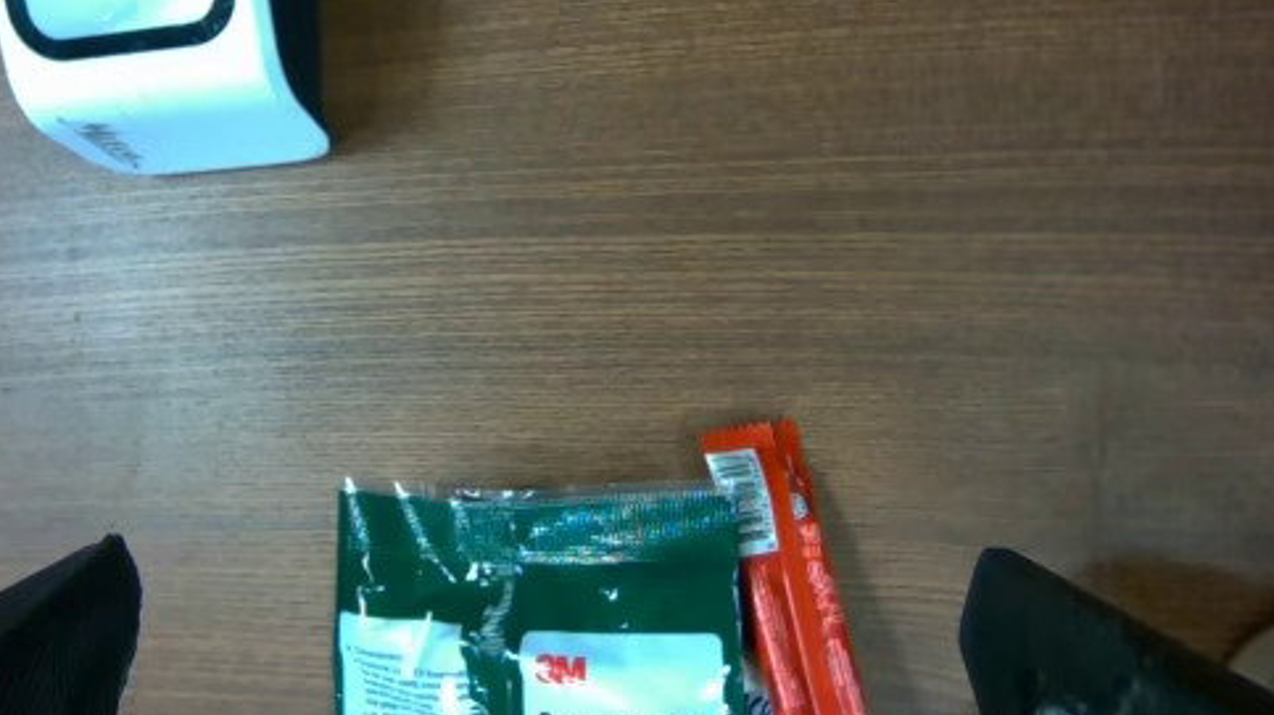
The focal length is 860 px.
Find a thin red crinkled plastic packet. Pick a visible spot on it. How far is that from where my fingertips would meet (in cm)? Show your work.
Where the fingertips would meet: pixel (549, 588), depth ~ 9.5 cm
Thin red crinkled plastic packet: pixel (755, 457), depth ~ 26.9 cm
Forward = object depth - fingertip depth = 26.9 - 9.5 = 17.4 cm
Right of the fingertips ~ 6.4 cm
Down from the fingertips ~ 2.3 cm
Distance = sqrt(forward**2 + right**2 + down**2) = sqrt(17.4**2 + 6.4**2 + 2.3**2) = 18.7 cm
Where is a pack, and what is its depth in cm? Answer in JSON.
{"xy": [539, 608], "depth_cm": 26.0}
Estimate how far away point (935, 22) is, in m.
0.284
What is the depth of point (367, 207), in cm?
30.6
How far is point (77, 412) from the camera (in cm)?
31.5
